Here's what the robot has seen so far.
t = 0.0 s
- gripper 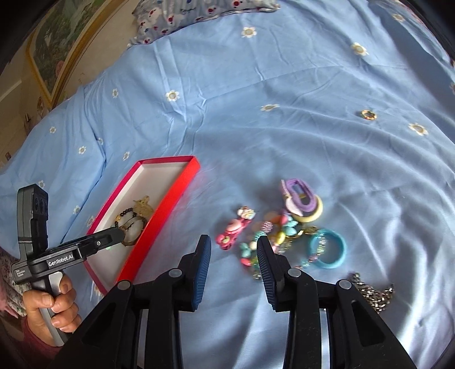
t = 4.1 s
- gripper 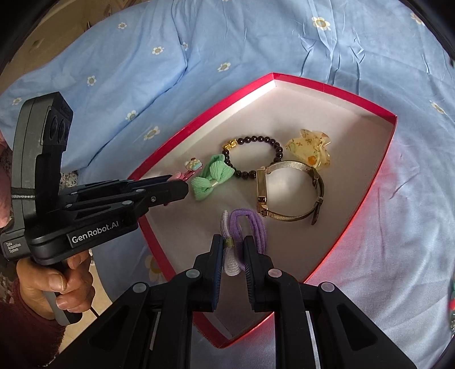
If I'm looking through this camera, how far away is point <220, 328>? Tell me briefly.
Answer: Approximately 10.1cm.
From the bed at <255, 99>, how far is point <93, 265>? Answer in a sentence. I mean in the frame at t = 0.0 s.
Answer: They're about 55.6cm apart.
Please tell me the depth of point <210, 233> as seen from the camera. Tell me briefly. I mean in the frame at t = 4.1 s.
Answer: Estimated at 15.2cm.
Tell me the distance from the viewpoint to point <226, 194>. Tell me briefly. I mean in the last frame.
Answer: Roughly 16.8cm from the viewpoint.
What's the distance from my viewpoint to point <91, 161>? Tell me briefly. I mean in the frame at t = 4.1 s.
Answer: Around 45.4cm.
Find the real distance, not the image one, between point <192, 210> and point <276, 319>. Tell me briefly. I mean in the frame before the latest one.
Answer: Estimated: 18.7cm.
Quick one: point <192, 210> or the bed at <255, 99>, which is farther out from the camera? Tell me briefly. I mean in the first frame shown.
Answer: The bed at <255, 99>, I'd say.
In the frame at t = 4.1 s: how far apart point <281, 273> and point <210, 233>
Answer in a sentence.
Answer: It comes to 8.7cm.
